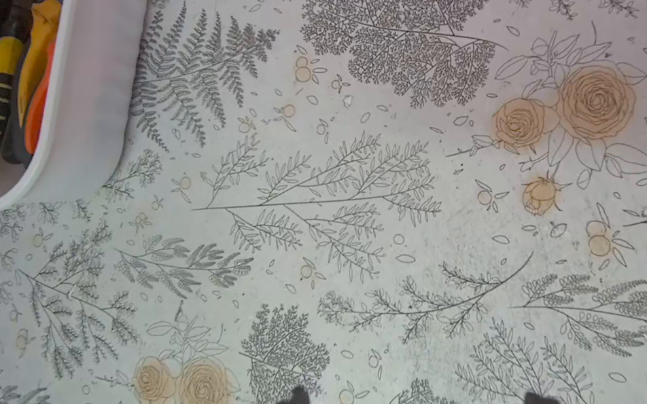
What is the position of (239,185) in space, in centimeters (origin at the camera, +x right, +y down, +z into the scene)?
(-5.2, -1.2, 31.8)

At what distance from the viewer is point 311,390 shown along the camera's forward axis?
28.7 cm

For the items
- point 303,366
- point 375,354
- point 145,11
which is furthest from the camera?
point 145,11

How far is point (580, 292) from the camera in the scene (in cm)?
22.2

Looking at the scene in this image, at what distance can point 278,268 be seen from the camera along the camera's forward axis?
0.993ft

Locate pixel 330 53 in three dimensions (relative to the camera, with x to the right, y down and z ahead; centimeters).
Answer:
(0.6, -8.9, 29.5)

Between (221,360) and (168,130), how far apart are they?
0.15 meters

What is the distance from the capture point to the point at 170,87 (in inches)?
13.70

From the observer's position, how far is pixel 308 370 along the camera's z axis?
28.9 centimetres

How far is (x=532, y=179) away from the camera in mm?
235

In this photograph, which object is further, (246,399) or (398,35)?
(246,399)

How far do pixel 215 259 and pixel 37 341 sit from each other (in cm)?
16.0

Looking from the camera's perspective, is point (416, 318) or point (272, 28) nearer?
point (416, 318)

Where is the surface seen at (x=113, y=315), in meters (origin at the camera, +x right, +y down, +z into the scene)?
(-0.140, 0.072, 0.357)

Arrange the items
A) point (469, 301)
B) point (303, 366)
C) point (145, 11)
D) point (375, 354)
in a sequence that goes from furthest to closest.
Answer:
point (145, 11) > point (303, 366) > point (375, 354) > point (469, 301)

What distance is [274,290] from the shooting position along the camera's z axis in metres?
0.30

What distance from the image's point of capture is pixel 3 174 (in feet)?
1.25

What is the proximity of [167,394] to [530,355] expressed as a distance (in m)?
0.23

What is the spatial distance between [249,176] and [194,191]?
43mm

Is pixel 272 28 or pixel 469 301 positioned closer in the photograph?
pixel 469 301

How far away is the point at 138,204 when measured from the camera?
354 millimetres

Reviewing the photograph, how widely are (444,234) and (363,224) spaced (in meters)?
0.05

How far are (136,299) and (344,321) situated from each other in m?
0.15
